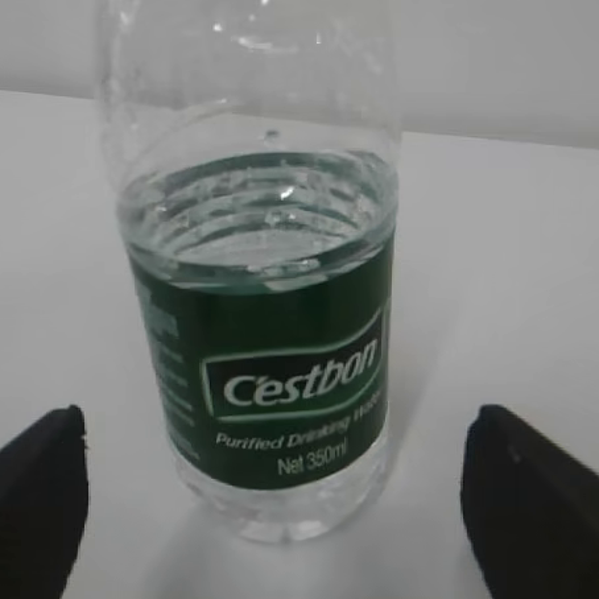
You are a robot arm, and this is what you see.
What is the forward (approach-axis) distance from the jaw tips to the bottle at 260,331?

0.3 inches

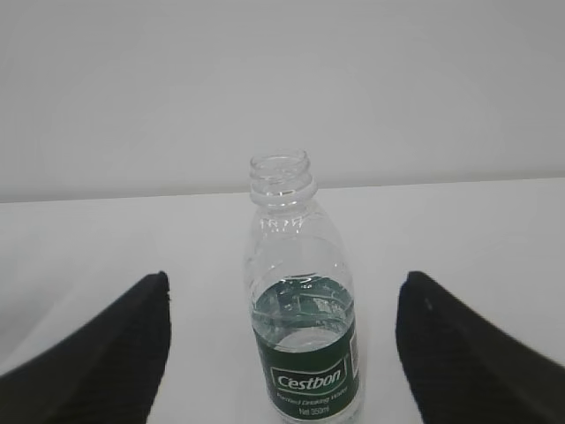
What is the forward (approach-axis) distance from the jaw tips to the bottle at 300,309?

2.9 inches

